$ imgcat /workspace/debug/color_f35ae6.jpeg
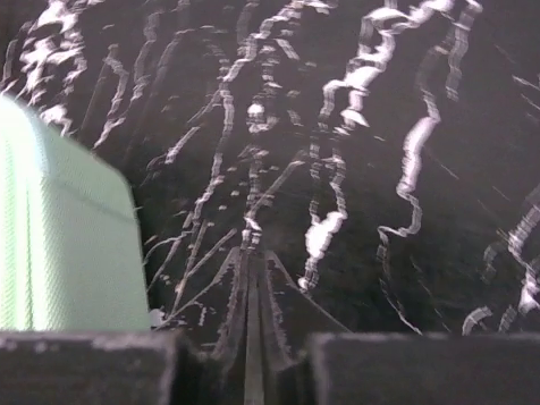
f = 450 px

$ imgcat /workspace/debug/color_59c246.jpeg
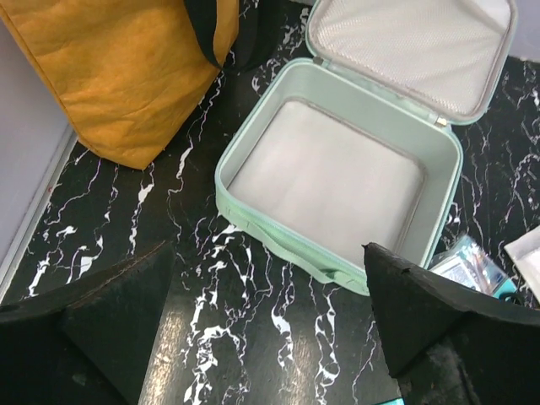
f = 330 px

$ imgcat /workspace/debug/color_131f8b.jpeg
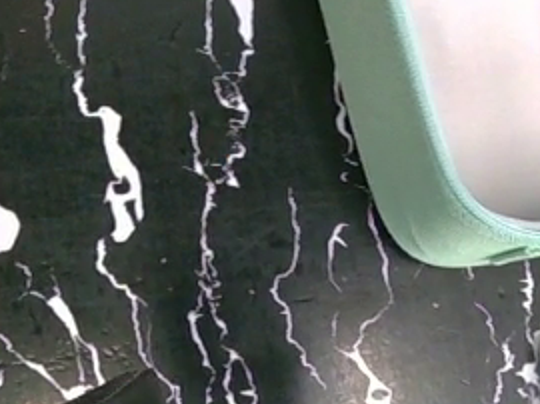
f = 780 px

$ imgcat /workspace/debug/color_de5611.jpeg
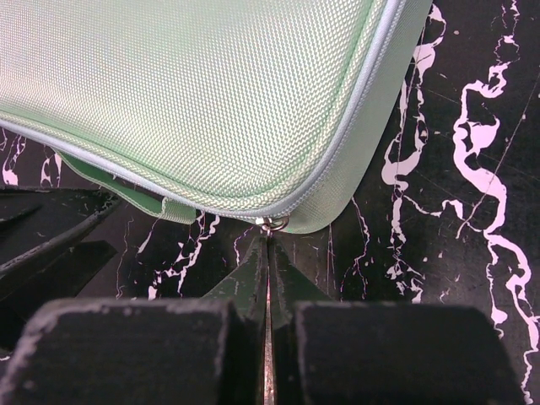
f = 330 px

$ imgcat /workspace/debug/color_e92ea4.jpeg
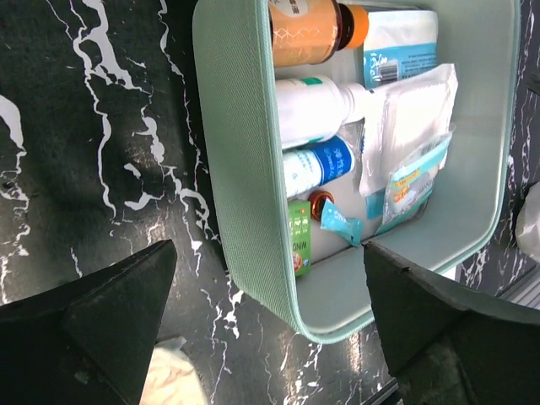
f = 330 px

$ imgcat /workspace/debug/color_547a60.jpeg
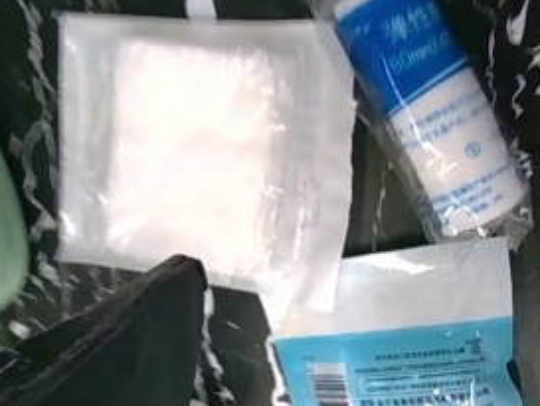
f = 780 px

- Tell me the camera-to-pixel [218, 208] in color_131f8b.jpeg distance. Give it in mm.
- 317mm
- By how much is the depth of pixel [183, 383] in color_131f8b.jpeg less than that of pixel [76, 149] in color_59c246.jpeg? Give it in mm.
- 133mm
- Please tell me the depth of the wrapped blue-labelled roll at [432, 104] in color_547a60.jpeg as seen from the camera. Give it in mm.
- 232mm
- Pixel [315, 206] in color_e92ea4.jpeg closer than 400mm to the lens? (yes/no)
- Yes
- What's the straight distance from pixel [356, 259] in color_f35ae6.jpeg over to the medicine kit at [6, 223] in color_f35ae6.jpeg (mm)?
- 159mm
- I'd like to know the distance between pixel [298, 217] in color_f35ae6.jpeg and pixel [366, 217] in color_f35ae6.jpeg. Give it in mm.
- 35mm
